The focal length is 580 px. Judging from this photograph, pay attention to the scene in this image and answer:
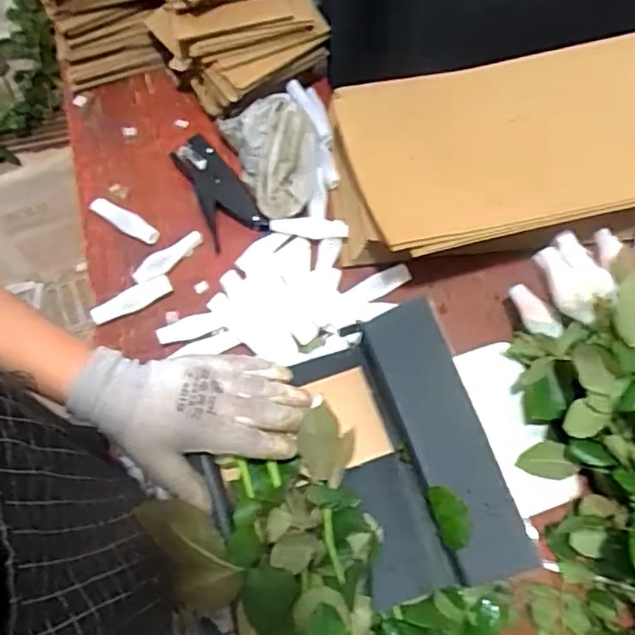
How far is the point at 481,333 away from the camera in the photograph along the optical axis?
2.162ft

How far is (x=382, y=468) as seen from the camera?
48.5 cm

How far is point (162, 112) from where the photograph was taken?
79.0 centimetres

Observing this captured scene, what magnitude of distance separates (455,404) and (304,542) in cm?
15.3

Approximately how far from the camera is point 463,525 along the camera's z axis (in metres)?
0.404

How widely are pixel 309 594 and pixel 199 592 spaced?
0.257 feet

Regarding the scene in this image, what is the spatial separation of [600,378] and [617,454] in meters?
0.075

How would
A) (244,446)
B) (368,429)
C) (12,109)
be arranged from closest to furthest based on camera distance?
(244,446), (368,429), (12,109)

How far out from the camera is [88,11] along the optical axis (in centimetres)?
73.2

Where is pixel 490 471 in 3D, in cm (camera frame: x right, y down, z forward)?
(12.2, 10.9, 41.3)

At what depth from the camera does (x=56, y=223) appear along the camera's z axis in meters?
1.578

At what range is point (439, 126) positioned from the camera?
0.715 meters

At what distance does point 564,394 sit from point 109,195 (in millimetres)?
581

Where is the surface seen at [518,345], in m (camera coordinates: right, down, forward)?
(0.215, 0.030, 0.625)

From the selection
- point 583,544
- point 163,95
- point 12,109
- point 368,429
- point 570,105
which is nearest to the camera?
point 368,429

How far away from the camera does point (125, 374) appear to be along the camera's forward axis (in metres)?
0.446

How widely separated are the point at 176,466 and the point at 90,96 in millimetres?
582

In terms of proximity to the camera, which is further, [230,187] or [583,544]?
[230,187]

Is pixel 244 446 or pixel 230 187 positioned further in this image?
pixel 230 187

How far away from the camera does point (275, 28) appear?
27.50 inches

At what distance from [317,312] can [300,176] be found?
18.0 cm

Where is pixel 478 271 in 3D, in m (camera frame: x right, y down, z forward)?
(0.193, -0.055, 0.697)

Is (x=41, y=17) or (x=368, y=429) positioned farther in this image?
(x=41, y=17)
